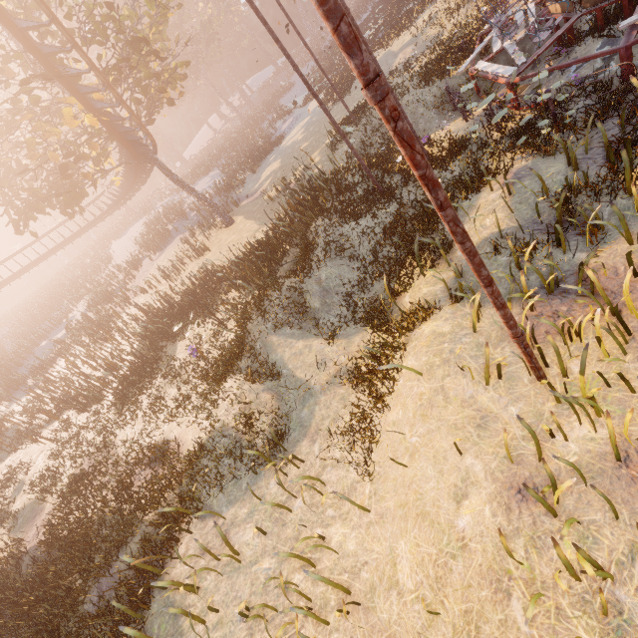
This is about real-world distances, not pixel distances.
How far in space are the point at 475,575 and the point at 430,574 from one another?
0.77 m

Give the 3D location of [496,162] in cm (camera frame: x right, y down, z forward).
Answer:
(580, -508, 1039)

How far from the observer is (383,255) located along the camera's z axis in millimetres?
11344

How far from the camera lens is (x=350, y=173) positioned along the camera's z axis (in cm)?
1476

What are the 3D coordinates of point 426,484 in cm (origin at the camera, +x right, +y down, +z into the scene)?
(192, 298, 573)

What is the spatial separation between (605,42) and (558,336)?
10333 millimetres

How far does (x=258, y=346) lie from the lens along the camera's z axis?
11.4 metres

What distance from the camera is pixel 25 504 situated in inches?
497

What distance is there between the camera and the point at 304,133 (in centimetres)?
2656

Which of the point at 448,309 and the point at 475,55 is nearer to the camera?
the point at 448,309

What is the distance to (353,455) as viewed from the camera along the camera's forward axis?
7648mm

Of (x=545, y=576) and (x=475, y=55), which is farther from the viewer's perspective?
(x=475, y=55)

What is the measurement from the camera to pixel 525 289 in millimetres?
6305

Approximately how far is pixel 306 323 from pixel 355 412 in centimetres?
418

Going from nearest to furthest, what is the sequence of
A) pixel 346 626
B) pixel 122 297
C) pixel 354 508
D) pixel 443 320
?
1. pixel 346 626
2. pixel 354 508
3. pixel 443 320
4. pixel 122 297

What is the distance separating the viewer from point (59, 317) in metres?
31.5

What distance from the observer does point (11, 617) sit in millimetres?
8961

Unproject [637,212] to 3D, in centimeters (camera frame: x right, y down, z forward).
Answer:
(629, -210, 630)

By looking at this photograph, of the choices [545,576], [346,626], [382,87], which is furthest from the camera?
[346,626]

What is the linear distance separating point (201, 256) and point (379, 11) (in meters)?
35.4

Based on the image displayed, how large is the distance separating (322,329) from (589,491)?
784 cm

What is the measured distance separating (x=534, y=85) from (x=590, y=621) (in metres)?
15.1

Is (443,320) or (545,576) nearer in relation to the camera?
(545,576)
